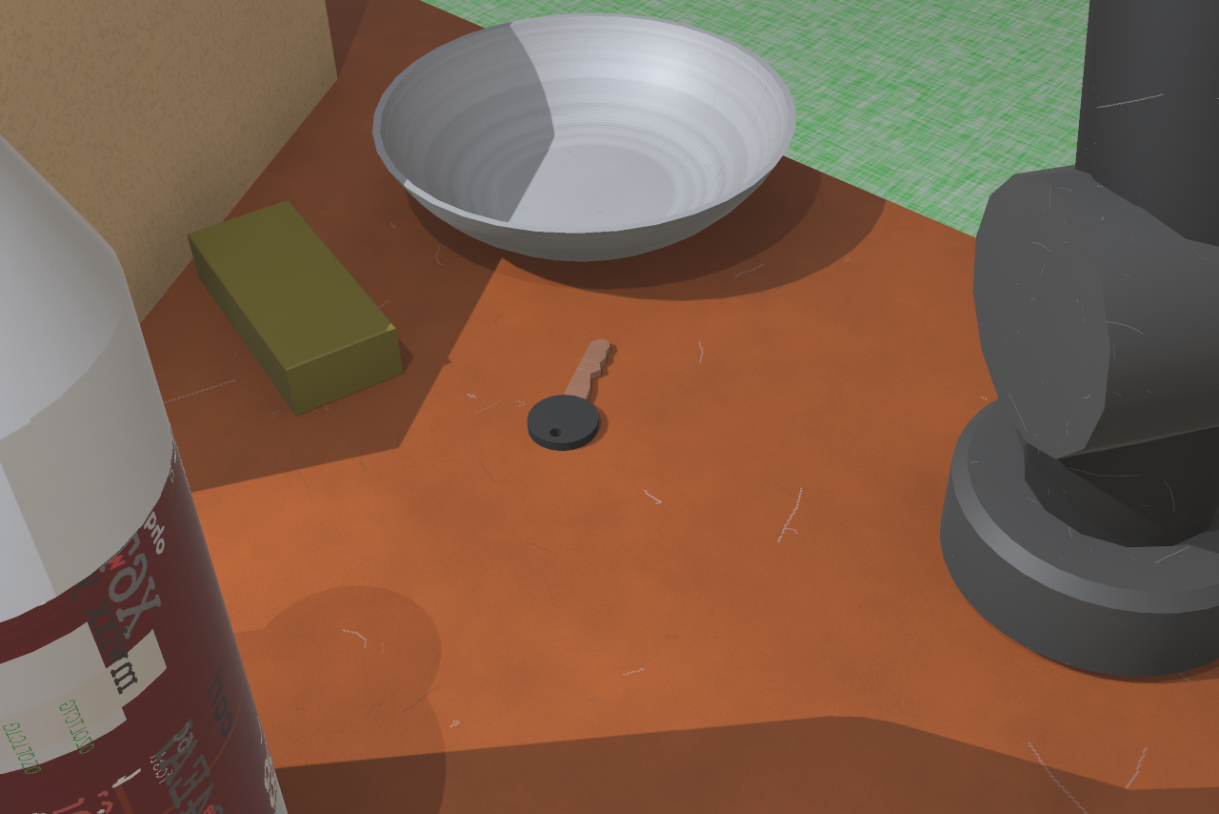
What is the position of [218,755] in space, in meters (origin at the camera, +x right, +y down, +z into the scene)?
(-0.081, 0.072, 0.300)

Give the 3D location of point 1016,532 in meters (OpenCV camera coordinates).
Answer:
(0.113, 0.035, 0.405)

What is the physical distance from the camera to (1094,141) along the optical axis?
0.350m

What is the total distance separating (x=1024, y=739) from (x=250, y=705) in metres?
0.208

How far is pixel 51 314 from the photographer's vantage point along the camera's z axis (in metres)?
0.226

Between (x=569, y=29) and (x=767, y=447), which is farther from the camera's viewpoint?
(x=569, y=29)

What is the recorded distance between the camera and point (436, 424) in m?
0.496

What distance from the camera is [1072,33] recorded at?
93.11 inches

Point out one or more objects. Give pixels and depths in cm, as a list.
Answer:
- bowl [584, 132]: 62.5 cm
- key [570, 408]: 49.5 cm

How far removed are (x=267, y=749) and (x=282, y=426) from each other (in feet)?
0.581

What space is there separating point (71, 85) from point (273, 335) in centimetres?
10.4

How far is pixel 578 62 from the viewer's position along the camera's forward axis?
24.81 inches

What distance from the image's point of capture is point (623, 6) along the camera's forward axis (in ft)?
8.109

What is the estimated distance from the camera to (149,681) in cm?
27.0

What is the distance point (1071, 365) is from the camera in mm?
355

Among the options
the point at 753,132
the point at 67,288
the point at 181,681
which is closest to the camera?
the point at 67,288

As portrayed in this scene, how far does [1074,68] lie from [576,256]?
196.1 cm

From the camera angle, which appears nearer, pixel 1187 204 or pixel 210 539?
pixel 1187 204
